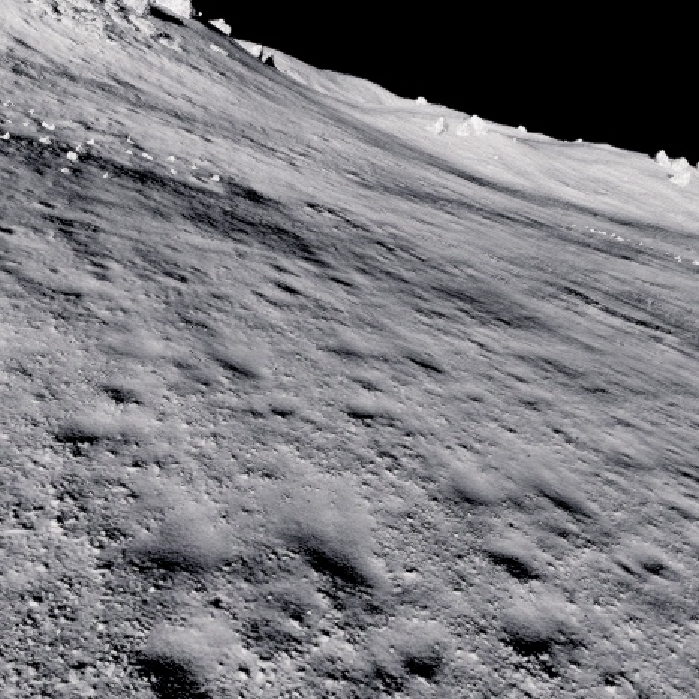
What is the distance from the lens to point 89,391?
22.1 feet

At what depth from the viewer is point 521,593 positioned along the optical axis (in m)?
5.47

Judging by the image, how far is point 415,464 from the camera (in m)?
7.15

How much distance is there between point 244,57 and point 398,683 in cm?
7988

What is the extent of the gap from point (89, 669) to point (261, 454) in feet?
10.4

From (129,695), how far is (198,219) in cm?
1339

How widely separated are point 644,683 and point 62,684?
18.6 ft

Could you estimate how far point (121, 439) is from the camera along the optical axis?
6065 millimetres

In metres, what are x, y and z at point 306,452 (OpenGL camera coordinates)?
(-0.62, -1.51, -6.75)

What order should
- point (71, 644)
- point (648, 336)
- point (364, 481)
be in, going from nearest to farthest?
point (71, 644) < point (364, 481) < point (648, 336)

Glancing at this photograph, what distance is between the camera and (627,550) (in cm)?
666

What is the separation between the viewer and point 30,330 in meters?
7.65

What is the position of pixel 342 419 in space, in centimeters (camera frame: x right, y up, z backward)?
(-12, -117, -770)

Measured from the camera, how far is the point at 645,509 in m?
7.67

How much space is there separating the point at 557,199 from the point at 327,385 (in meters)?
62.6

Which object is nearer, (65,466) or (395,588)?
(395,588)

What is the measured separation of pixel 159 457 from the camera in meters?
5.96

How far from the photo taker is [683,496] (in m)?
8.34

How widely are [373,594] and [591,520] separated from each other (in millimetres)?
4050

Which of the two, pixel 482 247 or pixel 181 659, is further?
pixel 482 247

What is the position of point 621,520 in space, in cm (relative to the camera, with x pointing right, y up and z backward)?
(429, -271, -725)

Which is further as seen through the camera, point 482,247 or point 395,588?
point 482,247

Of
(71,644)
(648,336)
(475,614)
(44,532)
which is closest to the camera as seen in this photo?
(71,644)
